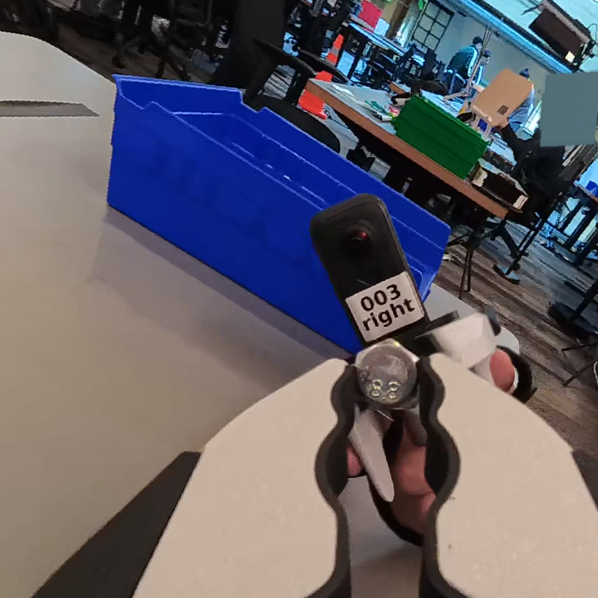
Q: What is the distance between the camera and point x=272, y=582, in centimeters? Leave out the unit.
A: 6.6
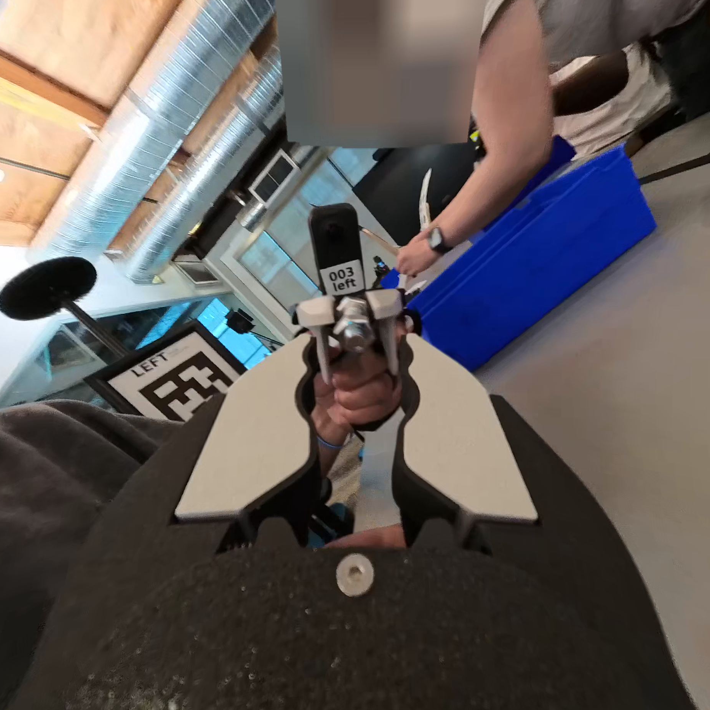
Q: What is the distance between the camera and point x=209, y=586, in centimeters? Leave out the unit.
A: 4.7
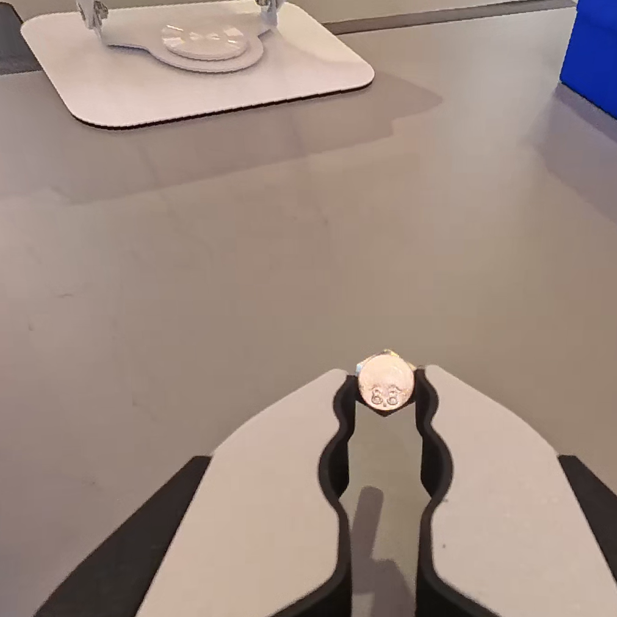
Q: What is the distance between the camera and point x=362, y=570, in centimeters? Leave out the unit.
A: 16.3
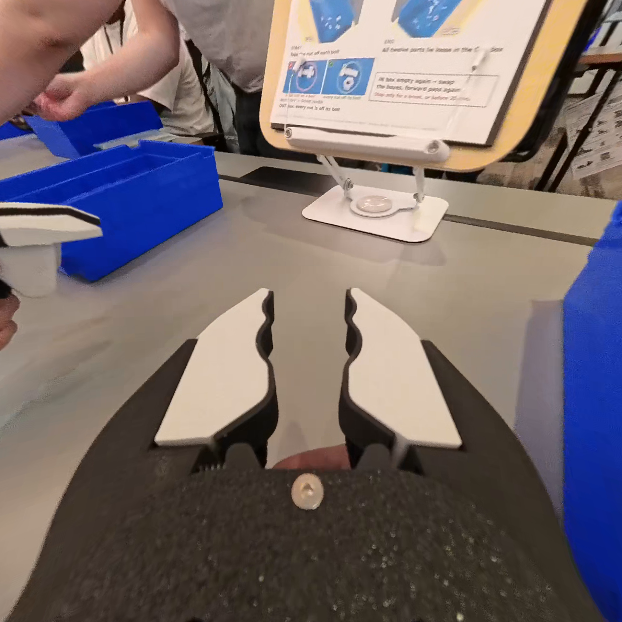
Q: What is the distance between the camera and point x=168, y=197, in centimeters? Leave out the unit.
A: 41.2
